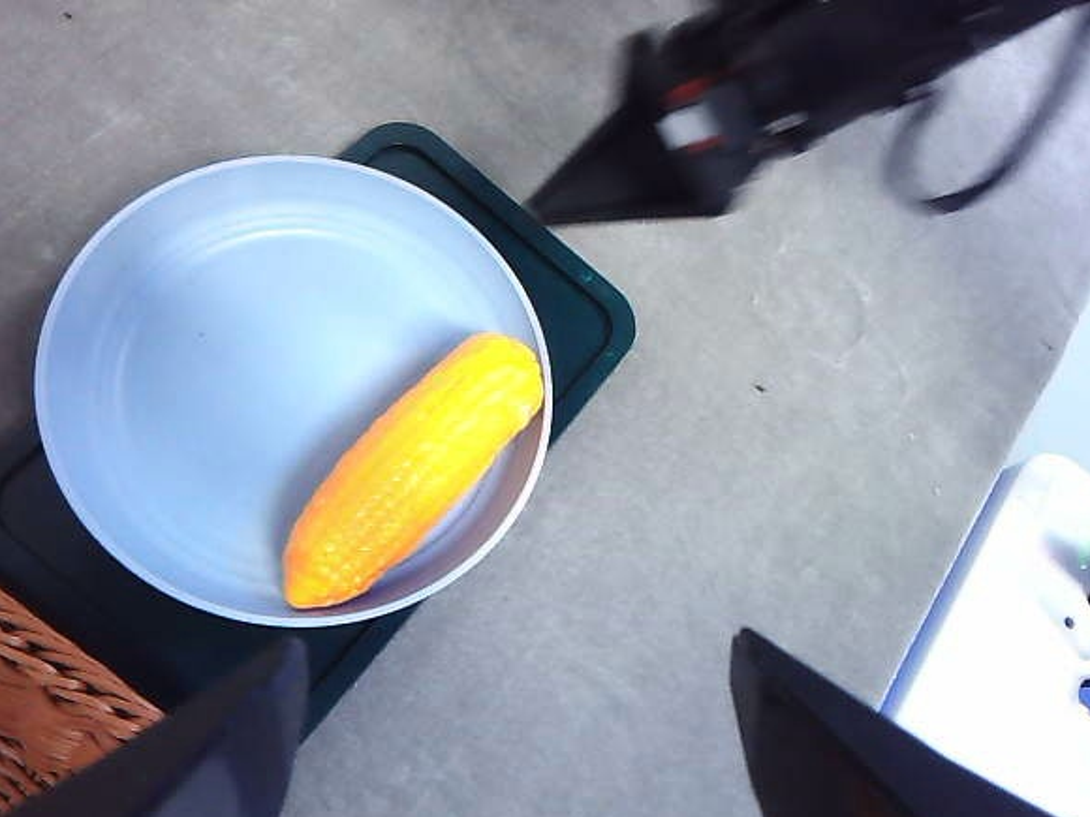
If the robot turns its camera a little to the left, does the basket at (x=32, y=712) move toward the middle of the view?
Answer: yes
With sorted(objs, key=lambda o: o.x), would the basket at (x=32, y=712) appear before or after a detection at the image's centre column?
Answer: before
